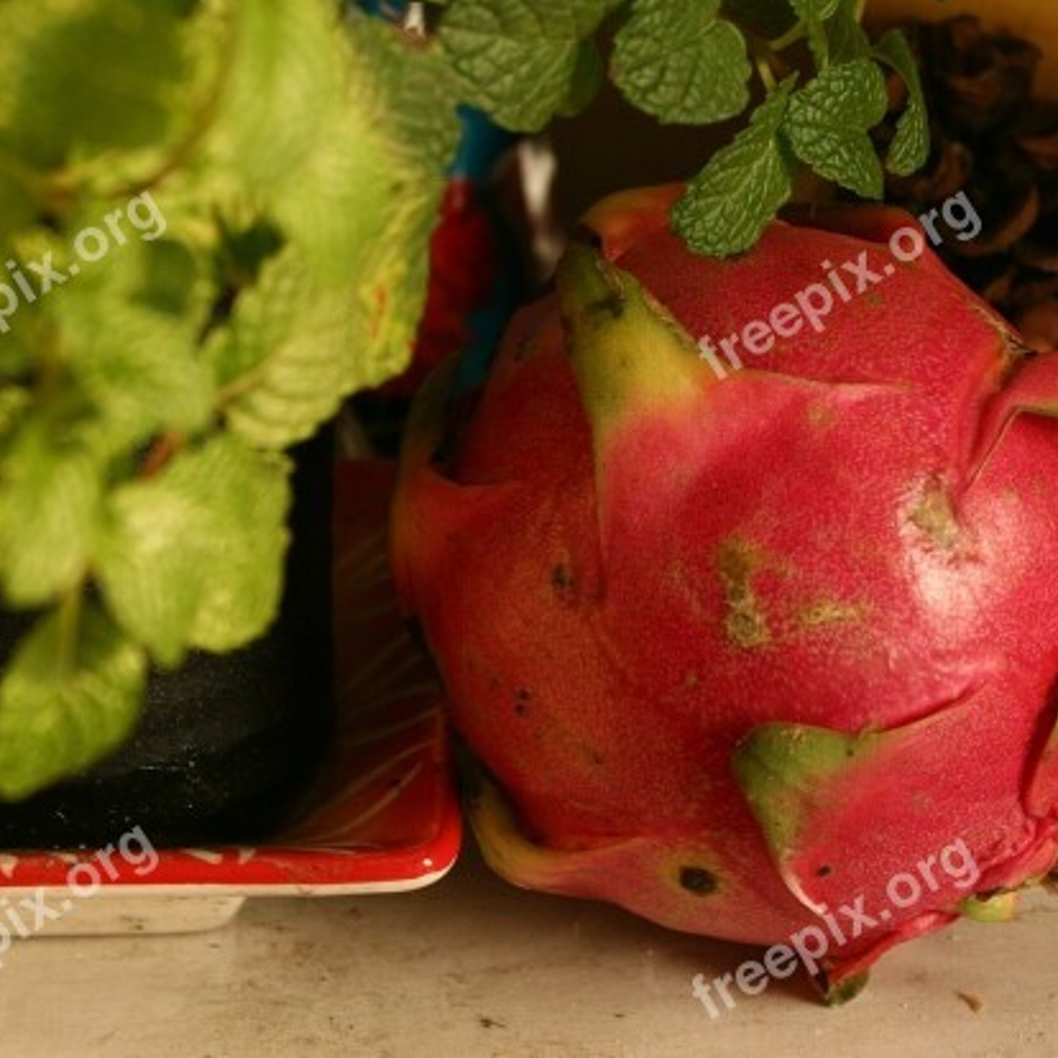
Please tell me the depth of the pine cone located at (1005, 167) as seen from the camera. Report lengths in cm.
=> 58.3 centimetres
